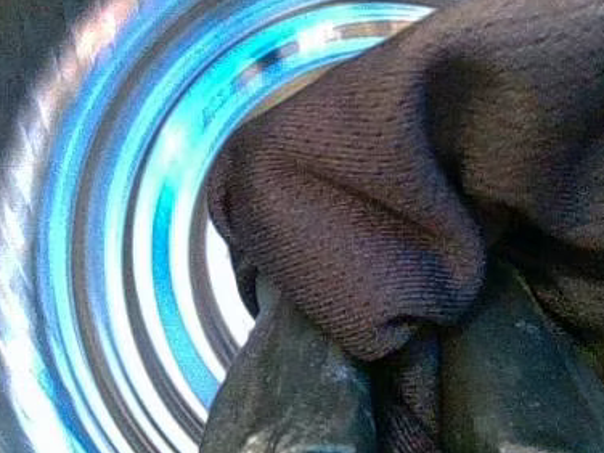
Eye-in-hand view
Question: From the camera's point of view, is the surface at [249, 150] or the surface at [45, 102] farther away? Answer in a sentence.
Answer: That would be the surface at [45, 102].

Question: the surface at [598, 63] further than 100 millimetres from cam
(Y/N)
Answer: N

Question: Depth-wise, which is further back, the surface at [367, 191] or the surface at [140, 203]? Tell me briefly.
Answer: The surface at [140, 203], by depth.

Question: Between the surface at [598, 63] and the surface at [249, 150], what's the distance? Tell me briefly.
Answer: About 34 millimetres, straight-line.

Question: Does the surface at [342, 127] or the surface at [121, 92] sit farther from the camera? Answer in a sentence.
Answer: I'd go with the surface at [121, 92].

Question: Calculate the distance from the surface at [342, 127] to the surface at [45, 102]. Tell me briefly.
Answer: Around 433 millimetres.

